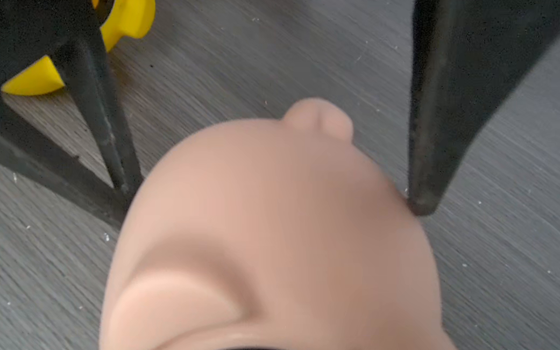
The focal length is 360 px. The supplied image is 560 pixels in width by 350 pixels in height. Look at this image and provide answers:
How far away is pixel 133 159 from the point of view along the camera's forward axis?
0.128 meters

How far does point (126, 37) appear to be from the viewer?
256 millimetres

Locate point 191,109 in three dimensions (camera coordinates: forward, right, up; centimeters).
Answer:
(23.6, -5.9, 3.8)

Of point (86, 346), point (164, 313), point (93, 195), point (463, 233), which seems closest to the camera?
point (164, 313)

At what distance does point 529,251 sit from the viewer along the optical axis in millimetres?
237

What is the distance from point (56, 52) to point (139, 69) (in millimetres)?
137

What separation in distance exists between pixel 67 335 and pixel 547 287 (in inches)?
10.57

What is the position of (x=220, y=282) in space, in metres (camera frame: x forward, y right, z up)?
(0.068, -0.012, -0.020)

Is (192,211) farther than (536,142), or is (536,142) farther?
(536,142)

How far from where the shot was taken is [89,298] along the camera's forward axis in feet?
0.536

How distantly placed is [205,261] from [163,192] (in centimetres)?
2.5

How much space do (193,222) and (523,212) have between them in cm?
24.9

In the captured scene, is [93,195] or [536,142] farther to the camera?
[536,142]

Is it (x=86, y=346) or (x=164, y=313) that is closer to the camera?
(x=164, y=313)

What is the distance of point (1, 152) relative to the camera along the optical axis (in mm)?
88

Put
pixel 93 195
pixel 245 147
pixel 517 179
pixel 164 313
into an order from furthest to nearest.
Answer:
pixel 517 179
pixel 93 195
pixel 245 147
pixel 164 313

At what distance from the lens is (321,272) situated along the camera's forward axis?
0.074 m

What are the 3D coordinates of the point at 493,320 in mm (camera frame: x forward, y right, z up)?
(206, 118, -77)

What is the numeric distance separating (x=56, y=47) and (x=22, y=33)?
0.43 inches

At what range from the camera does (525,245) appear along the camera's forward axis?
0.239 m

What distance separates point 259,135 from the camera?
92 millimetres

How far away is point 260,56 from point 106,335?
0.754 feet

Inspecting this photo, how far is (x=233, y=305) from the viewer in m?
0.067
